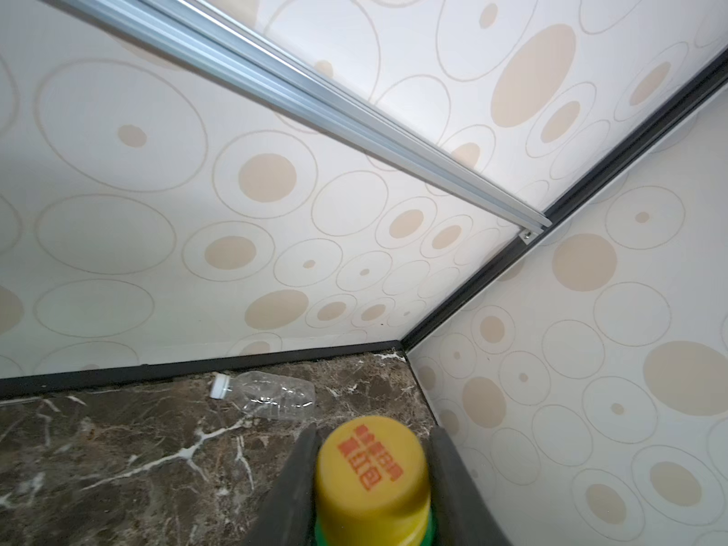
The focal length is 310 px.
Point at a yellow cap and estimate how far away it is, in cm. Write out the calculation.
Location: (371, 471)
Edge pixels: (315, 480), (428, 480)
Size in pixels = 428 - 315 = 113 px
Real size: about 2.7 cm
Distance from the camera = focal length * real size / size in pixels = 310 * 2.7 / 113 = 7.4 cm
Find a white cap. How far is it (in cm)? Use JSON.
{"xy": [222, 380], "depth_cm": 45.0}
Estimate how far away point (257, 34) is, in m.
0.201
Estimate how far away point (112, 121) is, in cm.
22.6
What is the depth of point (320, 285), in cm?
50.5
